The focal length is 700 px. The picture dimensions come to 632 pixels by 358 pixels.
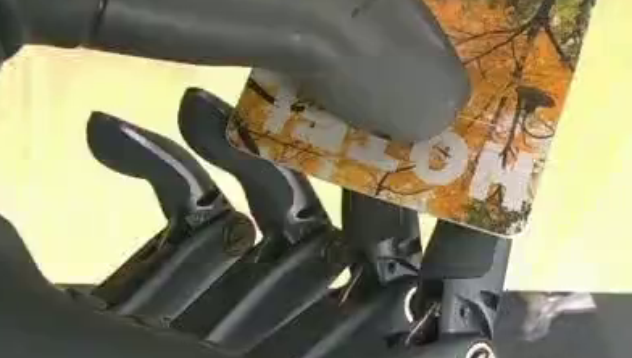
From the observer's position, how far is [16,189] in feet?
1.063

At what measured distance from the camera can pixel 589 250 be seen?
17.37 inches

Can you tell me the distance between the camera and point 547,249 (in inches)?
16.90

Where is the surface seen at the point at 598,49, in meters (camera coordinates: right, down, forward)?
(0.149, -0.069, 0.350)

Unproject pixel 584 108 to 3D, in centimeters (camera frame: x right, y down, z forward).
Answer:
(14.9, -4.0, 37.1)

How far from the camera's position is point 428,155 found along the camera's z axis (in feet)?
0.409

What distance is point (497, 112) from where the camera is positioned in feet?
0.408

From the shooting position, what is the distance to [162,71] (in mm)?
308

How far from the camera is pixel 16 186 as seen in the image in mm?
324

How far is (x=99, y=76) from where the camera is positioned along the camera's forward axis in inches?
11.99

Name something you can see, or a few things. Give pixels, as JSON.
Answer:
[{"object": "card", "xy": [469, 18]}]
